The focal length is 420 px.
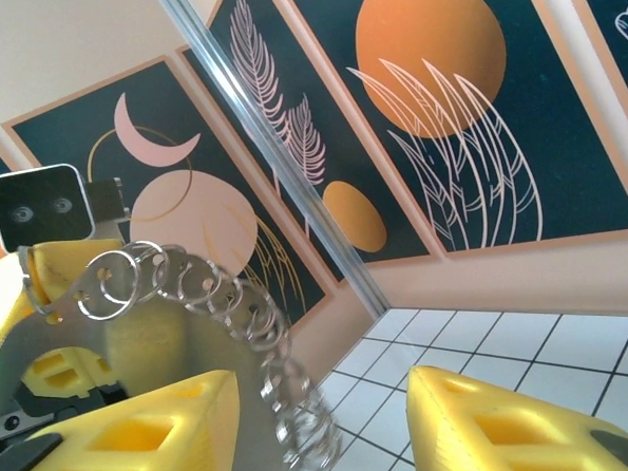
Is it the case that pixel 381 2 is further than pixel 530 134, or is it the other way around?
pixel 381 2

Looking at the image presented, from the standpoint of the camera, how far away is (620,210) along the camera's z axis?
0.495 metres

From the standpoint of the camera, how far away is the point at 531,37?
455 millimetres

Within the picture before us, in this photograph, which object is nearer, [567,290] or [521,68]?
[521,68]

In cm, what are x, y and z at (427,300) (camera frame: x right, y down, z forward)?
(23.6, 13.4, 86.1)

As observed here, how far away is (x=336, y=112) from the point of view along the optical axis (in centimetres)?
74.4

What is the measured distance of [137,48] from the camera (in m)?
0.822

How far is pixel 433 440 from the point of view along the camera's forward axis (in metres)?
0.074

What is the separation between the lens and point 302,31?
2.251 feet

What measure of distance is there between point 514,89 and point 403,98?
16.6 centimetres

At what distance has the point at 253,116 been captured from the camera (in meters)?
0.906

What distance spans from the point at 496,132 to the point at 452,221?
0.187 meters

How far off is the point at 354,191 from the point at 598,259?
0.436 meters

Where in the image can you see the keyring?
(220, 289)

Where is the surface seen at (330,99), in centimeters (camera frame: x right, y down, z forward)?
(3.0, -23.9, 73.5)

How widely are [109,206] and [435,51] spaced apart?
474 millimetres

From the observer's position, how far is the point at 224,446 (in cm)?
8.2
